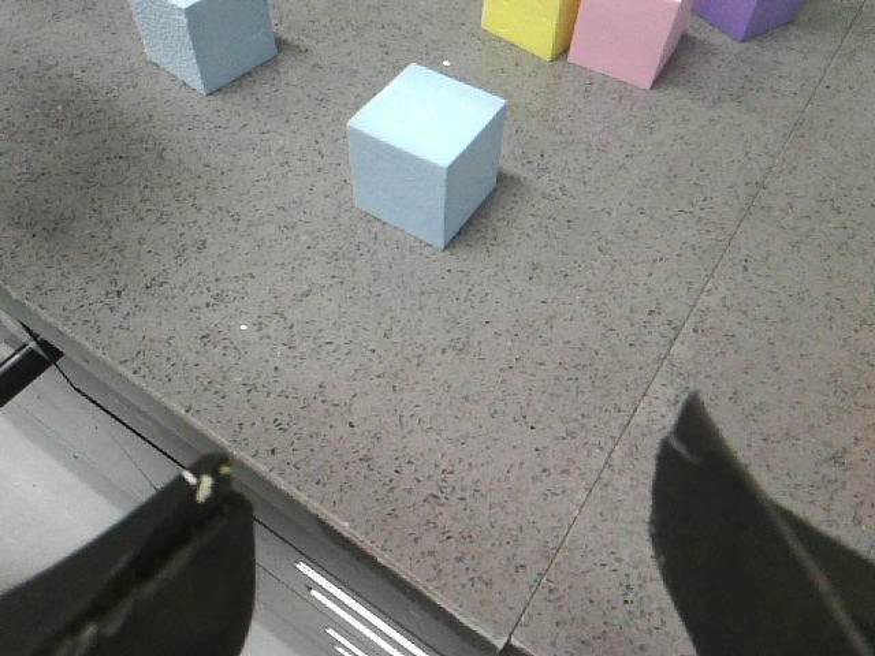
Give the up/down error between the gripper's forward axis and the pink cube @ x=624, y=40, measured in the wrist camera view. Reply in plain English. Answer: About 8.2 cm up.
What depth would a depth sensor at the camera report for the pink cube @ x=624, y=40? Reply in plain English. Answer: Roughly 43.5 cm from the viewpoint.
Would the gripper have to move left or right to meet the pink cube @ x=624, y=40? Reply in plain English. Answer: I'm going with right.
